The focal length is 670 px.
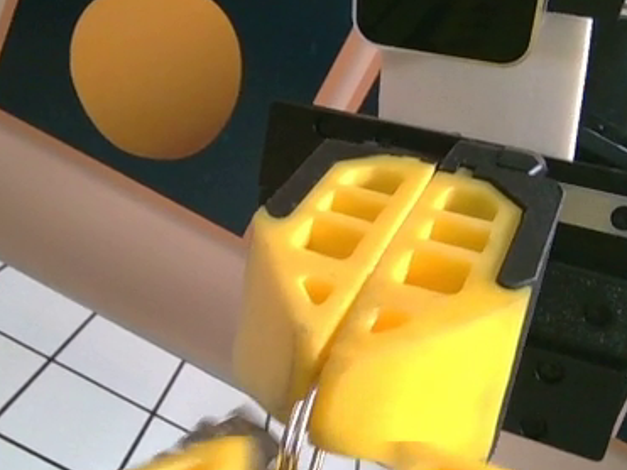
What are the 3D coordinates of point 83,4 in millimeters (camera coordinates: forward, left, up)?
(654, 227, 228)

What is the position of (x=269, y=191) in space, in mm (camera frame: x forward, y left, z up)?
(177, 12, 11)

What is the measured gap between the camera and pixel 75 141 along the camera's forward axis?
70.2cm

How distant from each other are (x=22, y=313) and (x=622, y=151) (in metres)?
0.55

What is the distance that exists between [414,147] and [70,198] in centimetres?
63.0

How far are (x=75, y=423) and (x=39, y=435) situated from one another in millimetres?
33

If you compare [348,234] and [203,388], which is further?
[203,388]

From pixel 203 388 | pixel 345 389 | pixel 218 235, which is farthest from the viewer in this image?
pixel 218 235

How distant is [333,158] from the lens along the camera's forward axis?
143 millimetres

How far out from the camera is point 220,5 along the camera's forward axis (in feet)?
2.10

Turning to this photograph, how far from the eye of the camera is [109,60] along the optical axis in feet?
2.20

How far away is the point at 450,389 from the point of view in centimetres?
10.4

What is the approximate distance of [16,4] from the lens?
65.9 cm

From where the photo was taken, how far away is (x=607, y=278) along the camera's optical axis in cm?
15.6

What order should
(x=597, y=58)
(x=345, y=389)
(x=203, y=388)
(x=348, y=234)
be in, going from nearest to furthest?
(x=345, y=389)
(x=348, y=234)
(x=597, y=58)
(x=203, y=388)

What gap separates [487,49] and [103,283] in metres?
0.67

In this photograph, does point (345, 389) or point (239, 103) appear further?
point (239, 103)

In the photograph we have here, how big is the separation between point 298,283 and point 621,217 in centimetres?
9.2

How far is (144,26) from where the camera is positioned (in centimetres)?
65.5

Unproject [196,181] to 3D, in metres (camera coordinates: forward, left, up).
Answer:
(0.703, 0.123, 0.056)

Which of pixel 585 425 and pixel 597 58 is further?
pixel 597 58

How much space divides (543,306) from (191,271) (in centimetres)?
60.1

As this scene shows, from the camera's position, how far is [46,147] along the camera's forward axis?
70.6 centimetres
